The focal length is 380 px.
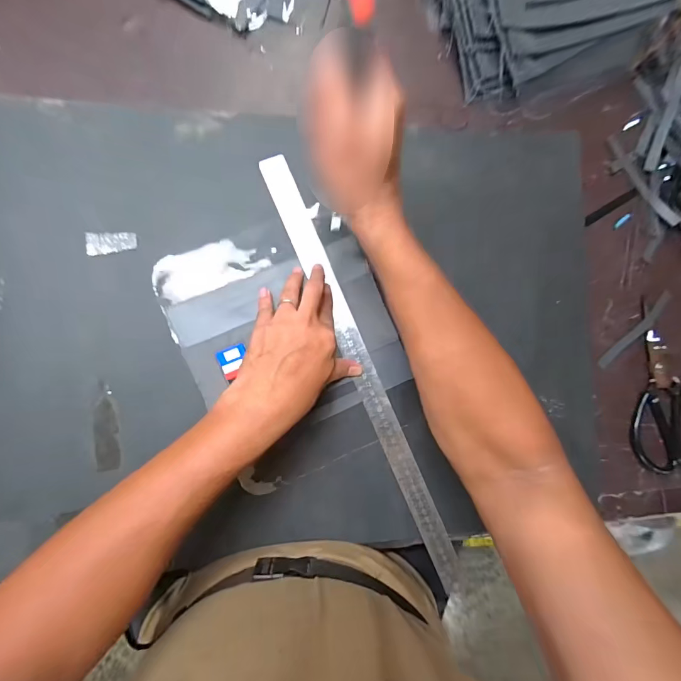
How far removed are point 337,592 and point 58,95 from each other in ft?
1.86

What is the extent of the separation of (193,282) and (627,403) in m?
0.54

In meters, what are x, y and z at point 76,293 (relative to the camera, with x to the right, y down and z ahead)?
(-0.267, -0.045, 0.408)

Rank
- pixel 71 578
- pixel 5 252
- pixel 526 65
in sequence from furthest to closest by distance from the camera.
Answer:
pixel 526 65, pixel 5 252, pixel 71 578

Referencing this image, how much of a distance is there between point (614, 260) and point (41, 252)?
65.6cm

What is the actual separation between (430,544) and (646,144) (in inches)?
22.61

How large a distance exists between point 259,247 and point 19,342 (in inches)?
10.00

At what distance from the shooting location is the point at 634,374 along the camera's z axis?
17.80 inches

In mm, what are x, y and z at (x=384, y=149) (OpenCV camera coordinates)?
(35, -141, 295)

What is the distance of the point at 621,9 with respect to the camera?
446 mm

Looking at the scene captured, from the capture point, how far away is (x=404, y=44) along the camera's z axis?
18.96 inches

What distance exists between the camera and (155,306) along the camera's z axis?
0.41 metres

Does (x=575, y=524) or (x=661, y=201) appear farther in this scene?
(x=661, y=201)

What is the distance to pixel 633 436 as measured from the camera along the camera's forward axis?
0.45 meters

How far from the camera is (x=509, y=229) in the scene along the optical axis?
0.43m

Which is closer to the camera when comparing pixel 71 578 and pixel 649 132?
pixel 71 578

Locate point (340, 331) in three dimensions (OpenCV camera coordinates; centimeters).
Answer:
(0.2, -0.7, 42.4)

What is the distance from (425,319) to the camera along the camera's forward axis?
31.7 centimetres

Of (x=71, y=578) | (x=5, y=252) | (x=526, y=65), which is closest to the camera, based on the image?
(x=71, y=578)

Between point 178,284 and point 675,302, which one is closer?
point 178,284

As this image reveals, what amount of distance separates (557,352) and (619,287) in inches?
4.80

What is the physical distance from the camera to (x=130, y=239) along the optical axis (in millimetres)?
419

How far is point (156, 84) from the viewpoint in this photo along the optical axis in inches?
17.47
